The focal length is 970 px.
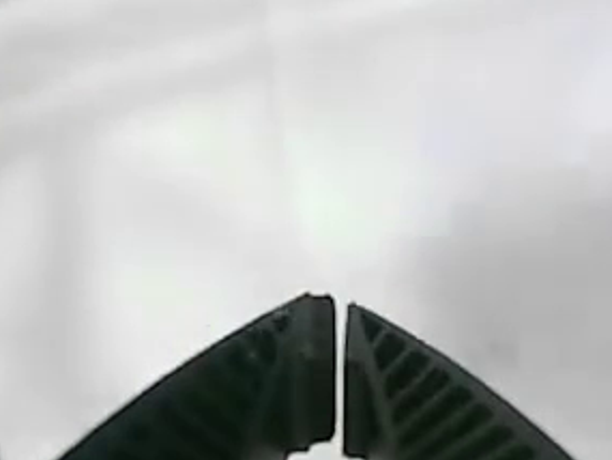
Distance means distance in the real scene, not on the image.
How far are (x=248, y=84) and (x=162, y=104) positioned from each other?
1.5 cm

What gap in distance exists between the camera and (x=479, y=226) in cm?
17.1

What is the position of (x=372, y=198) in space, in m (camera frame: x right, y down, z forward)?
(0.012, -0.006, 0.172)

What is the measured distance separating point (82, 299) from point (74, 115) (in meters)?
0.035

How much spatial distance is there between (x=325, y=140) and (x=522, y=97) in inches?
1.41

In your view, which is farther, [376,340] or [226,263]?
[226,263]

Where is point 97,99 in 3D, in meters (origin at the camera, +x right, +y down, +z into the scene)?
(-0.036, -0.023, 0.171)

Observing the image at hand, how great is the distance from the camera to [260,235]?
176mm

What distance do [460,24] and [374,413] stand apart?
7.8cm

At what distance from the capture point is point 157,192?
17.6 centimetres

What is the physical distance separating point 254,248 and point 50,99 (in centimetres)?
4.4

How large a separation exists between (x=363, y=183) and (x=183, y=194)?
3.2 centimetres

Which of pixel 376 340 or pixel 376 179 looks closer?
pixel 376 340

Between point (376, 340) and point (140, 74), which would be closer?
point (376, 340)

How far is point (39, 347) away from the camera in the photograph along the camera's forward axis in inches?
7.47

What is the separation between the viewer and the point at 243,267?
0.178 m

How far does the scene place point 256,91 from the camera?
16.9cm

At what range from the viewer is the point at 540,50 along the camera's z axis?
0.165m

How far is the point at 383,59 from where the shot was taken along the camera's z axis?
0.166 meters

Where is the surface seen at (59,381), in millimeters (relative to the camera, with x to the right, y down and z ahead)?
(-46, 28, 192)

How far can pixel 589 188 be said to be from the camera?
0.170 metres
